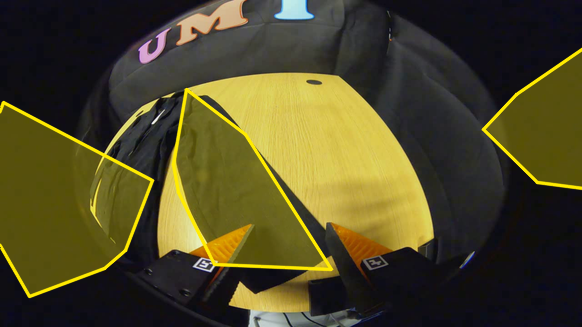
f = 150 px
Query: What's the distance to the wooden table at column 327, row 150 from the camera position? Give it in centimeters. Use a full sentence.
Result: In camera coordinates, the wooden table at column 327, row 150 has a depth of 23.0 cm.
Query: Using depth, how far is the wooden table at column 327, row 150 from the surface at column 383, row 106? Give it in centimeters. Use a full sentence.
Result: The 3D distance between the wooden table at column 327, row 150 and the surface at column 383, row 106 comes to 73.6 cm.
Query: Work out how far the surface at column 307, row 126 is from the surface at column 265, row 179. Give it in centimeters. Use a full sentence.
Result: The distance from the surface at column 307, row 126 to the surface at column 265, row 179 is 13.8 cm.
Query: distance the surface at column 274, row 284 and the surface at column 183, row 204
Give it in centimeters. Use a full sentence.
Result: The estimated distance from the surface at column 183, row 204 to the surface at column 274, row 284 is 17.0 cm.
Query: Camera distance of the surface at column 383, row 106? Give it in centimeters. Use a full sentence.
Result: The depth at the surface at column 383, row 106 is 62.0 cm.
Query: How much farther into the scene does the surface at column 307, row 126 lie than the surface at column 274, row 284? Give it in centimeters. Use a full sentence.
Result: With the surface at column 274, row 284 set to zero depth, the surface at column 307, row 126 sits at 13.3 cm.
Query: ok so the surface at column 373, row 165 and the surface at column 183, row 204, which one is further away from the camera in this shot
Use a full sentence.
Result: Of the surface at column 373, row 165 and the surface at column 183, row 204, the one with the larger depth is the surface at column 373, row 165.
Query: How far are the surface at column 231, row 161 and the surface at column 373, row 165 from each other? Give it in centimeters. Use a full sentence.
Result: Between the surface at column 231, row 161 and the surface at column 373, row 165, the distance is 22.4 cm.
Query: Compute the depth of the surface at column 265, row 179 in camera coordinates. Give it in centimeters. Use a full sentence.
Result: The depth of the surface at column 265, row 179 is 19.8 cm.
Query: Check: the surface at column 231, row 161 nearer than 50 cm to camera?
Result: Yes
